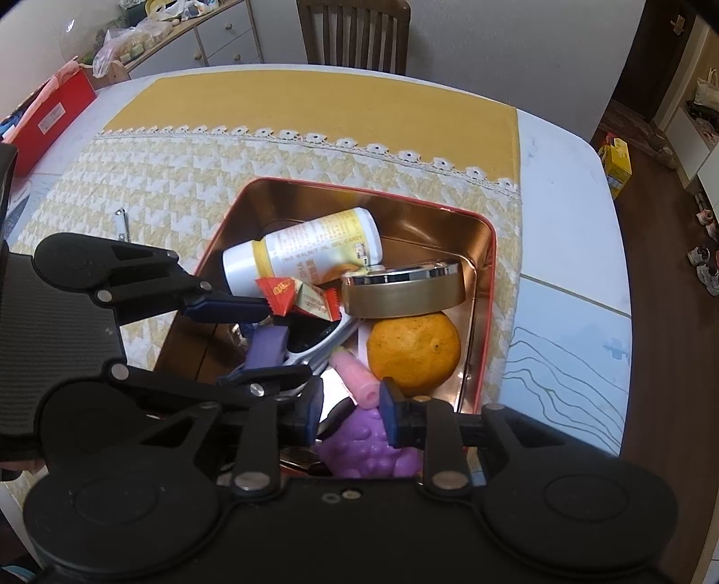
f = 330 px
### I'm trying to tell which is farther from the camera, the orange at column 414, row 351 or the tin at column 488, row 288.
The tin.

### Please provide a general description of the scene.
A metallic, copper-toned tray holding an assortment of small items stands on a table partly covered by a patterned cloth. Black gripper parts extend over the tray from the left and the bottom of the view. A wooden chair, drawers and a dark wooden floor are visible in the surrounding room.

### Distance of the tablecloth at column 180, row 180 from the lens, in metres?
0.322 meters.

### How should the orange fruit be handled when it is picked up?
It should be grasped gently around its sides so that the fruit is not bruised.

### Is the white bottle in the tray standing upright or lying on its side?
The white bottle is lying on its side.

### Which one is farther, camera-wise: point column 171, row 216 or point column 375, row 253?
Point column 171, row 216.

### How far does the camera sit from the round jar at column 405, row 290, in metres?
0.168 meters.

